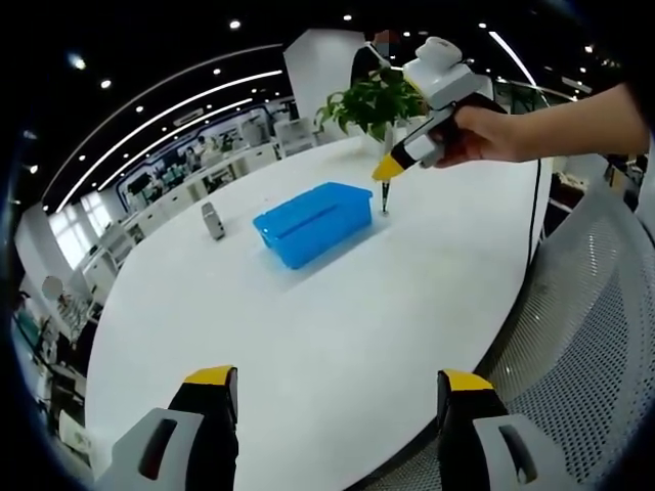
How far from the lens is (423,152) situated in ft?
0.64

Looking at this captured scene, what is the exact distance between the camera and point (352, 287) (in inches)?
9.84

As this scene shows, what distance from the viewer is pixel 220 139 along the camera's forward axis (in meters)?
4.08

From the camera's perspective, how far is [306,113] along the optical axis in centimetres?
288.6

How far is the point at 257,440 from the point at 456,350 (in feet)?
0.64

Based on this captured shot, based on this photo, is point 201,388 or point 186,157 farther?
point 186,157

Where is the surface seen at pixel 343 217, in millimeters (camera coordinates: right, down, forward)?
(6, -72, 306)

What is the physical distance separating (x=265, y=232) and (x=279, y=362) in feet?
0.59

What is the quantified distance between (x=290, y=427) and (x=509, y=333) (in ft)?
0.73

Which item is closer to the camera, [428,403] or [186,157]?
[428,403]

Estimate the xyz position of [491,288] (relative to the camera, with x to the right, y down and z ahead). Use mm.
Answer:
(174, 25, 201)

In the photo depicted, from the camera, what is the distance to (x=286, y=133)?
237.2cm

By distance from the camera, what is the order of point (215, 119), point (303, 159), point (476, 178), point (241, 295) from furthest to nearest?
1. point (215, 119)
2. point (303, 159)
3. point (476, 178)
4. point (241, 295)

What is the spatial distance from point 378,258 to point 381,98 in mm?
568

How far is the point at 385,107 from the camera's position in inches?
21.22

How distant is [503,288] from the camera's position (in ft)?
0.64

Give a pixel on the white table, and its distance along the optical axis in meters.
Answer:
[338, 308], 0.232 meters

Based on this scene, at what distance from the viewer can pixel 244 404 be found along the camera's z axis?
0.529ft
